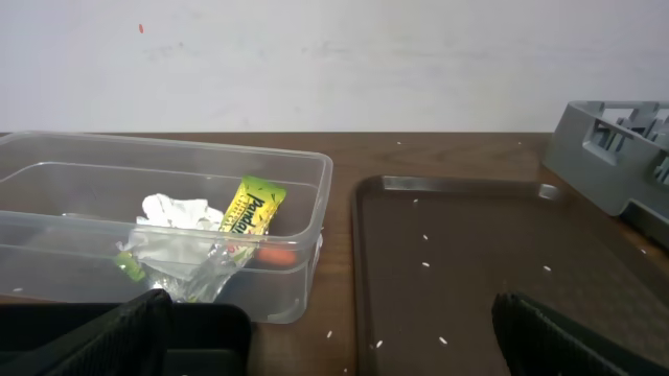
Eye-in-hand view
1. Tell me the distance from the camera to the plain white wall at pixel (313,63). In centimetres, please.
55.2
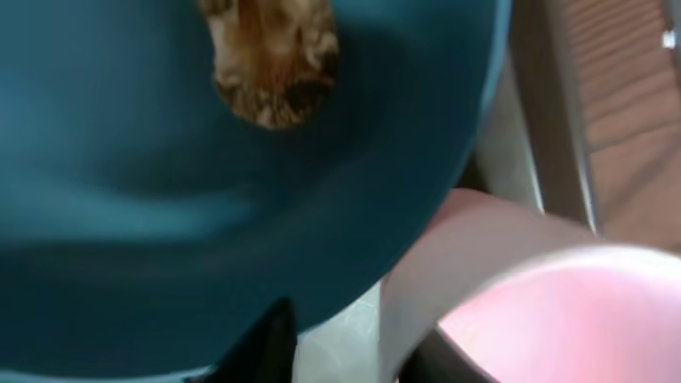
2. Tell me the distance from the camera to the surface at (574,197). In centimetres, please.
15.1
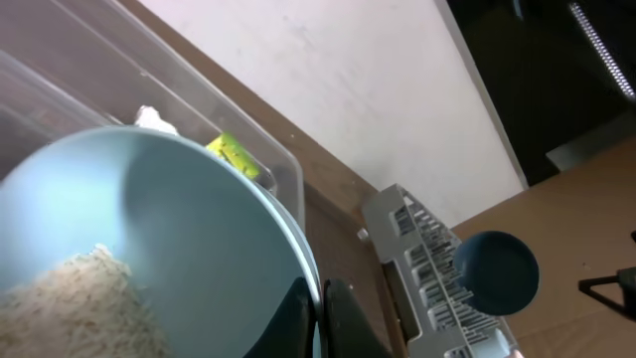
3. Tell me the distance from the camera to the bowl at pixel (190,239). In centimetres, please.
13.4
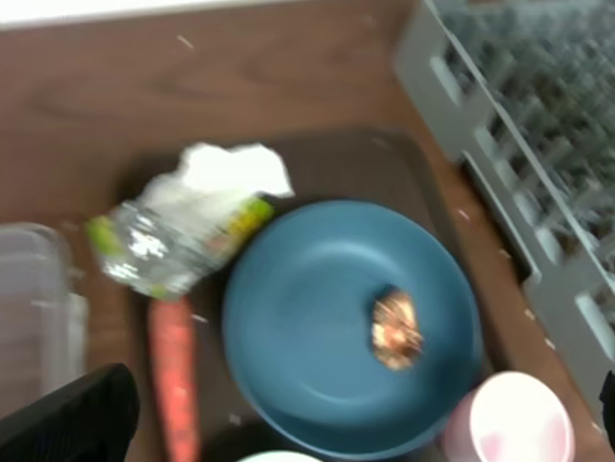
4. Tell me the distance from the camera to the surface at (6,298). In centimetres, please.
40.7
